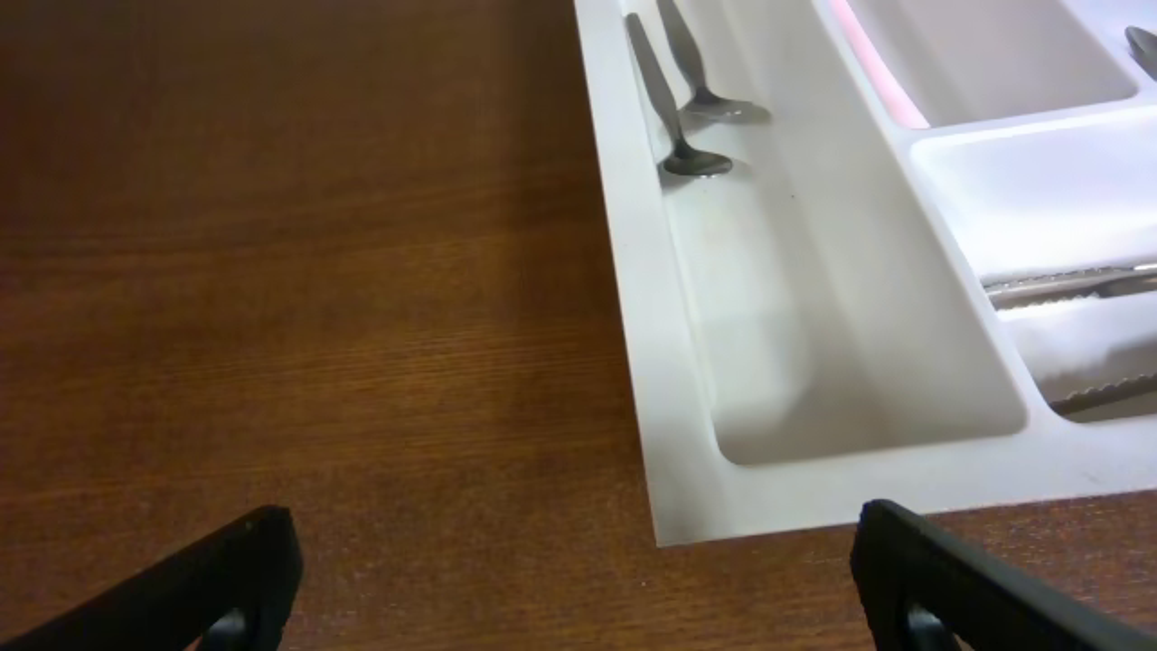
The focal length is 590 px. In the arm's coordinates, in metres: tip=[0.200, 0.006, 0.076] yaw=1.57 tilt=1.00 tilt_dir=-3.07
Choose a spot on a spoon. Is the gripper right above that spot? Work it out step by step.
Spoon: pixel (689, 161)
Spot straight below the gripper: (611, 600)
Error right in the picture ≈ 0.037 m
Error up in the picture ≈ 0.169 m
Picture right, in the arm's axes = (cos(yaw), sin(yaw)) = (cos(1.57), sin(1.57)) = (0.001, 1.000)
Picture up, in the arm's axes = (-sin(yaw), cos(yaw)) = (-1.000, 0.001)
Move = error right × picture right + error up × picture up = 0.037 × (0.001, 1.000) + 0.169 × (-1.000, 0.001) = (-0.169, 0.037) m
Target = tip + move = (0.200, 0.006) + (-0.169, 0.037) = (0.031, 0.043) m
Distance to move = √((-0.169)² + 0.037²) = 0.173 m
Lined up (within 0.02 m)? 0.173 ≥ 0.02, so no
